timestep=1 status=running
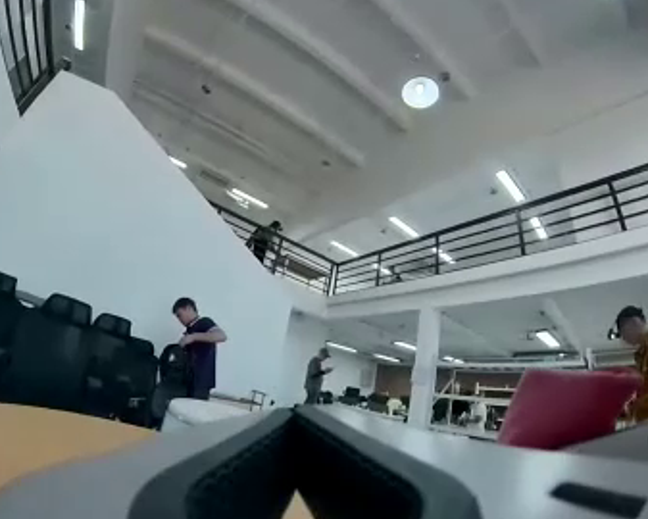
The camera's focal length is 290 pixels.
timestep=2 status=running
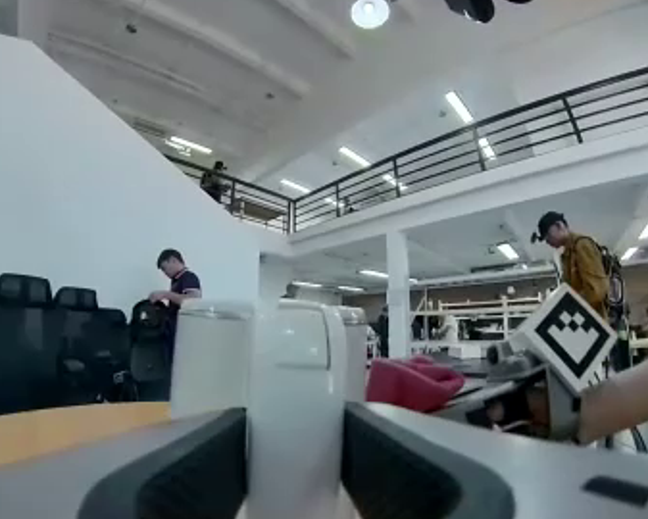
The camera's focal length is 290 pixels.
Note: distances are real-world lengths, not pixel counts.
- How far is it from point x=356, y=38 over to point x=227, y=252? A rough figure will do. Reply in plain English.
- distance from point x=356, y=38 to point x=227, y=252 is roughly 17 ft
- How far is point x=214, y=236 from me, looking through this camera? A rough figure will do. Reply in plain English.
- From the lens, point x=214, y=236 is about 10 ft away.
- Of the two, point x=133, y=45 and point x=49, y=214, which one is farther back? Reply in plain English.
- Of the two, point x=133, y=45 and point x=49, y=214, the farther is point x=133, y=45.
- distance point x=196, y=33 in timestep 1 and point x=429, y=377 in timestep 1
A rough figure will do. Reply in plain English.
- A straight line from point x=196, y=33 in timestep 1 to point x=429, y=377 in timestep 1 would be 23 ft long.
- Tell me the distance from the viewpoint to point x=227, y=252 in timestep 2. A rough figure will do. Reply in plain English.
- The distance from the camera to point x=227, y=252 in timestep 2 comes out to 10 ft.
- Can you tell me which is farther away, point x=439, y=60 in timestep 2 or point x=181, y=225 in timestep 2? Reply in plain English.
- Depth comparison of point x=439, y=60 in timestep 2 and point x=181, y=225 in timestep 2: the farther is point x=439, y=60 in timestep 2.
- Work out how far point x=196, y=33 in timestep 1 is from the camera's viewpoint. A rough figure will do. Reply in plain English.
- The distance from the camera to point x=196, y=33 in timestep 1 comes out to 14 ft.
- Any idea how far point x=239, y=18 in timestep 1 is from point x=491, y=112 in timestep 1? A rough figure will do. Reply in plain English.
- The straight-line distance between point x=239, y=18 in timestep 1 and point x=491, y=112 in timestep 1 is 16 ft.
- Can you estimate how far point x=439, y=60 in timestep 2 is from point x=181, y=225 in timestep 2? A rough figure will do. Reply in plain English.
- Straight-line distance, point x=181, y=225 in timestep 2 to point x=439, y=60 in timestep 2: 16 ft.
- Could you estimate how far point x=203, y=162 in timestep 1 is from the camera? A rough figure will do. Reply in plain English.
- The distance from the camera to point x=203, y=162 in timestep 1 is 24 ft.
